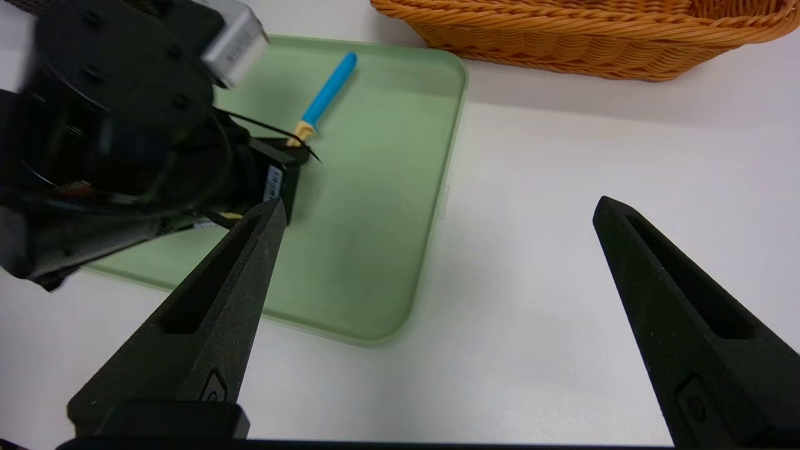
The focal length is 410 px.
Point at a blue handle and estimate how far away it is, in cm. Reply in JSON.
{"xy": [337, 80], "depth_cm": 37.4}
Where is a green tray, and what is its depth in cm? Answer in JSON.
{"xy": [342, 288], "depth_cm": 32.3}
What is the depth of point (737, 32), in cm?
25.0
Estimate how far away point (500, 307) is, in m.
0.301
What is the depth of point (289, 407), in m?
0.300
